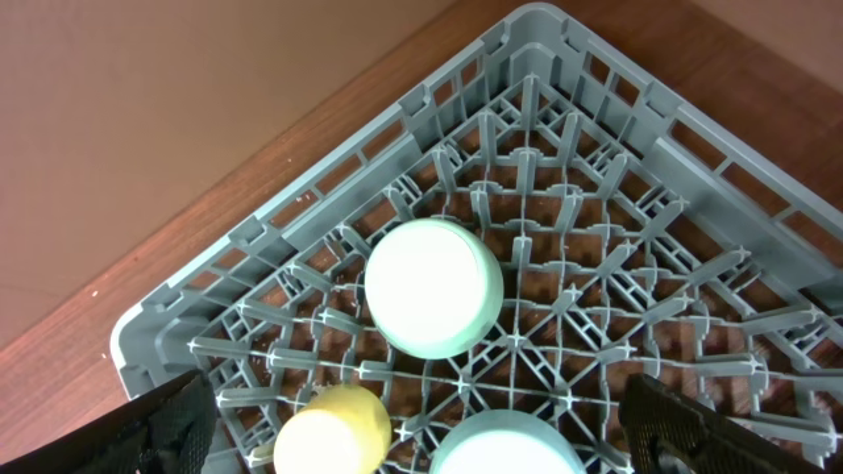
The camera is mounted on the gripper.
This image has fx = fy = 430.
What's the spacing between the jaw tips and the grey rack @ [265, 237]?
33.2 cm.
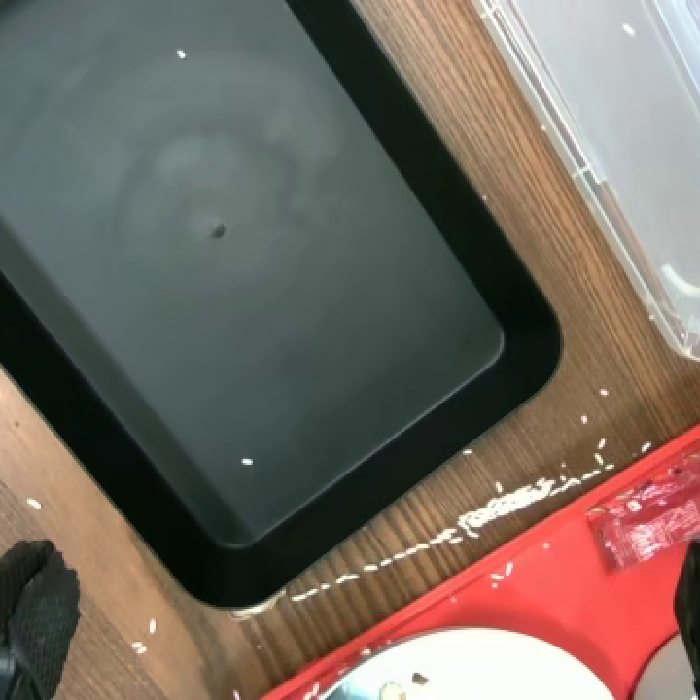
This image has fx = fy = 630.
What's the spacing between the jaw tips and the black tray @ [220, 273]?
21.0 cm.
